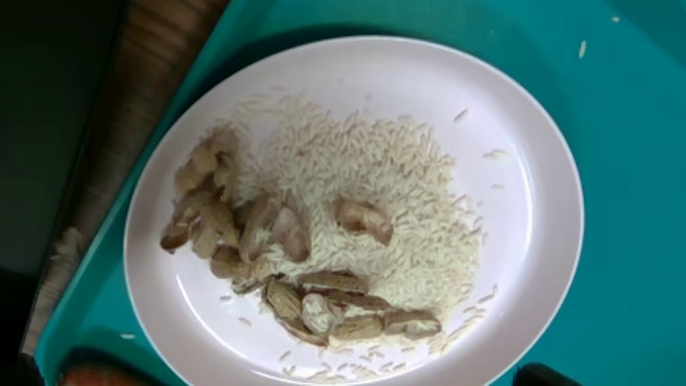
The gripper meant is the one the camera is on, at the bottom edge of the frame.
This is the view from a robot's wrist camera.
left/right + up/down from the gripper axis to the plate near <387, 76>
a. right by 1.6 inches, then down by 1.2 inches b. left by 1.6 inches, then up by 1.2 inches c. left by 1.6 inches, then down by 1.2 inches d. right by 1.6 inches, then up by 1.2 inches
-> d.
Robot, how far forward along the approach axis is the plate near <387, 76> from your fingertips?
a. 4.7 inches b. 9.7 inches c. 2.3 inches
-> a.
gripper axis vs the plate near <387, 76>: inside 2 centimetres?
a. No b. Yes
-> a.
